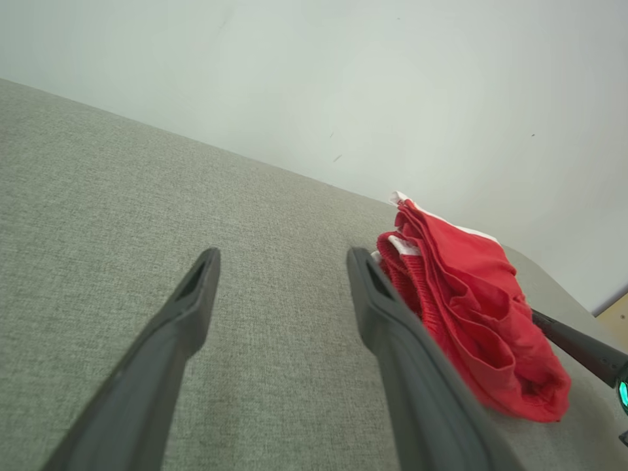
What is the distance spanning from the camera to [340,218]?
35.4cm

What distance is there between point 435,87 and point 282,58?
278mm

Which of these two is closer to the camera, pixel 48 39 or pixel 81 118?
pixel 81 118

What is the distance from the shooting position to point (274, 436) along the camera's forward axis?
0.14m

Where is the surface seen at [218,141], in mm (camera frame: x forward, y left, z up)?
(531, 165, 161)

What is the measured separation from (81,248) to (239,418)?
124 millimetres

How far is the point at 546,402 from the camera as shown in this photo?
23.4cm

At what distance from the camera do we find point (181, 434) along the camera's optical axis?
0.12 metres

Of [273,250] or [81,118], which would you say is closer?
[273,250]

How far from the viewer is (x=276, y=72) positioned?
501 millimetres

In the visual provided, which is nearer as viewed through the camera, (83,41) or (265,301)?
(265,301)

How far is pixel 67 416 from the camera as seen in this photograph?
0.344ft

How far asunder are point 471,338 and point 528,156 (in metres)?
0.65

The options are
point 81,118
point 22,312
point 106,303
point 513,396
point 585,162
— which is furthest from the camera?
point 585,162

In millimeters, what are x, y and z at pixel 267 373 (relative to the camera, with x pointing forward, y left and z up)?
(161, 25, -73)

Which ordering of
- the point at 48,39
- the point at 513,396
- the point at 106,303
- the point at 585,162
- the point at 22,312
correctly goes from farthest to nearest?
1. the point at 585,162
2. the point at 48,39
3. the point at 513,396
4. the point at 106,303
5. the point at 22,312

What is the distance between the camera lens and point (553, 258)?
0.93 meters

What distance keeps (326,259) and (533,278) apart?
18.01 inches

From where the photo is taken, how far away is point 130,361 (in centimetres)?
6.1

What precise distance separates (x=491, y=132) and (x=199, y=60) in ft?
1.84

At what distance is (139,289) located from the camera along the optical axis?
159 mm

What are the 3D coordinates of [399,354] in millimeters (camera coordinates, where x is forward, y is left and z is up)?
(72, -19, -27)

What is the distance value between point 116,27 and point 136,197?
14.06 inches
